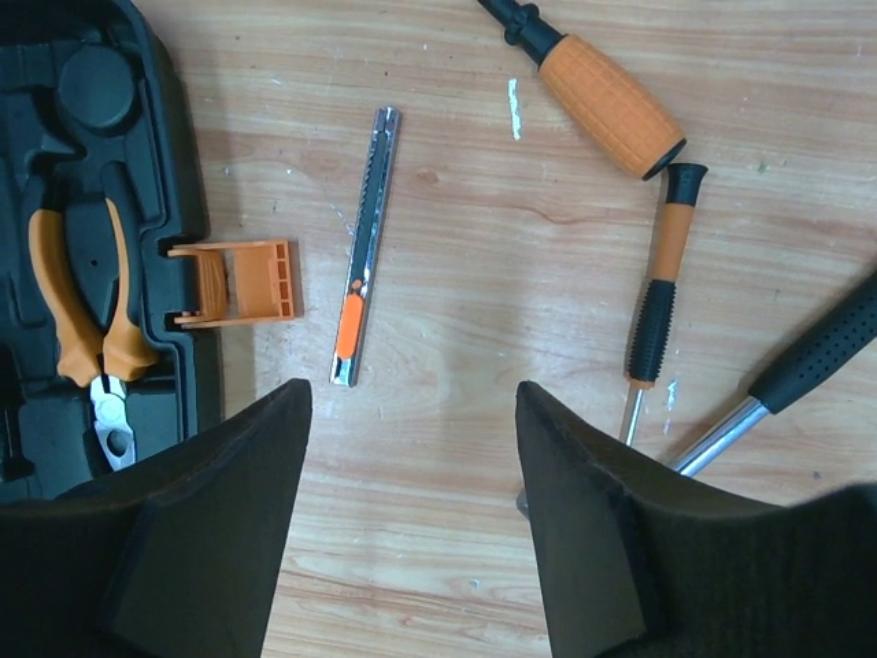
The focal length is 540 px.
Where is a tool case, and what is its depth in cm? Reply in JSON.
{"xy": [92, 99], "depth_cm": 22.7}
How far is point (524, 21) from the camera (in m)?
0.213
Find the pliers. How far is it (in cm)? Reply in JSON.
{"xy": [126, 352], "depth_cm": 22.5}
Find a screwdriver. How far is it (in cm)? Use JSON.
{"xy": [625, 119], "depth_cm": 20.3}
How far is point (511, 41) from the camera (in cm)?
22.2
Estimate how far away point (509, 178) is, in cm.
23.4
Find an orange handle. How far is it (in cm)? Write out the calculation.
Location: (77, 332)
Endpoints: (44, 210), (87, 386)
Size in the image = √((87 − 44)² + (386 − 210)²) = 181 px
Actual size ≈ 7.8 cm
Distance from the camera = focal length × actual size ÷ size in the image = 540 × 7.8 ÷ 181 = 23.3 cm
